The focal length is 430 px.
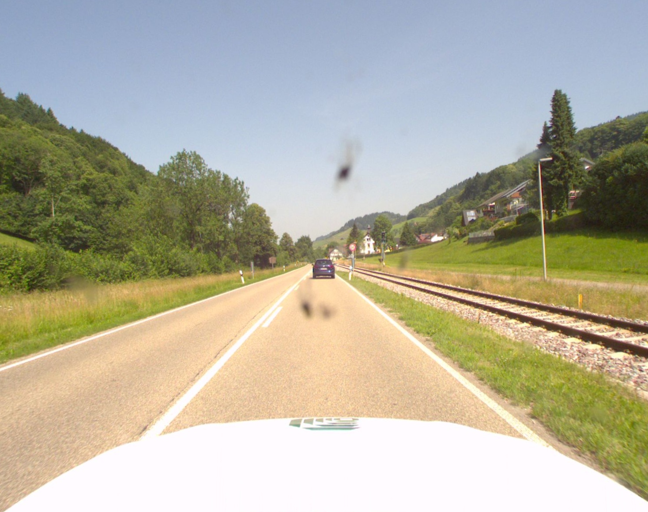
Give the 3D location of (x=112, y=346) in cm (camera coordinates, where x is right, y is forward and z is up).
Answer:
(-415, 830, -175)

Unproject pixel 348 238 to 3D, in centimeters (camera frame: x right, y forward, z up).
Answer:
(212, 3825, 154)

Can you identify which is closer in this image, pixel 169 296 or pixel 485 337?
pixel 485 337

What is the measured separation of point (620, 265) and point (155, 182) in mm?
53545

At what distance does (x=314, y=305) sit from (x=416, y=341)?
714 cm

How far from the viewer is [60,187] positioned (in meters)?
53.1

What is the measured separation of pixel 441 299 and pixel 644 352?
10915 mm

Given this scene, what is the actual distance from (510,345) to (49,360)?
25.5ft

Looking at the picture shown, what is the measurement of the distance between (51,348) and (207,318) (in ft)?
14.1

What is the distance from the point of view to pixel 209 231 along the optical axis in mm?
68576

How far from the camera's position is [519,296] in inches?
726

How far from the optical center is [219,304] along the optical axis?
53.1 ft

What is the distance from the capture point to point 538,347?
796 cm

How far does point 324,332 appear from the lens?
919cm

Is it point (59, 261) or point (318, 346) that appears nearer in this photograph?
point (318, 346)

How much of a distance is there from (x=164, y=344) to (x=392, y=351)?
170 inches

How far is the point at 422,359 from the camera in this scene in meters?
6.60

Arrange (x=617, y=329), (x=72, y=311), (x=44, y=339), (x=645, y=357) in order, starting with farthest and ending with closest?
(x=72, y=311) > (x=617, y=329) > (x=44, y=339) > (x=645, y=357)

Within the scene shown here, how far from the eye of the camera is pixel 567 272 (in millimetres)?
31214

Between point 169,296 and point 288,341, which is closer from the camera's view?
point 288,341

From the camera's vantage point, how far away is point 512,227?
72791mm

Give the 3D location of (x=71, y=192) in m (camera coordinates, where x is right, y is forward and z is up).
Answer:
(-33.15, 55.56, 8.17)

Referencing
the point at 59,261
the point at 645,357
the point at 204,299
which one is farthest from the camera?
the point at 59,261
